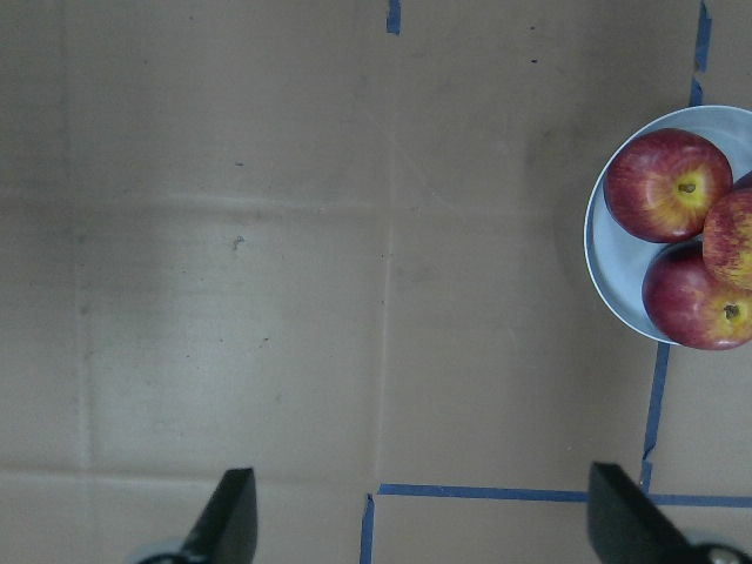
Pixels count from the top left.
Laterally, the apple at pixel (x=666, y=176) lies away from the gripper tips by 7.0 in right.
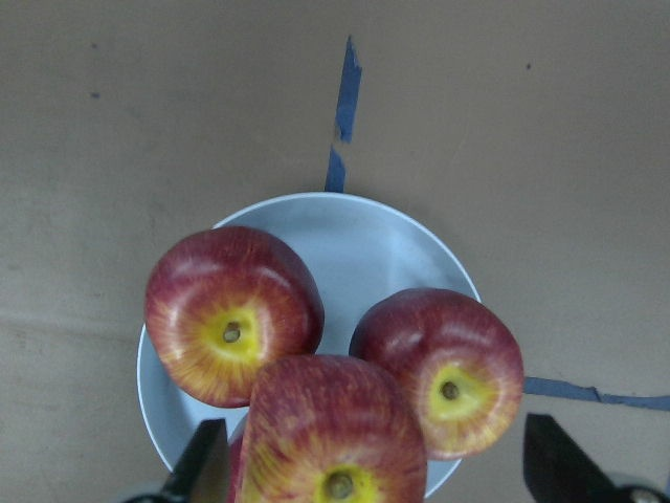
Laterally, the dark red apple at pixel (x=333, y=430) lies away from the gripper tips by 0.5 in left.
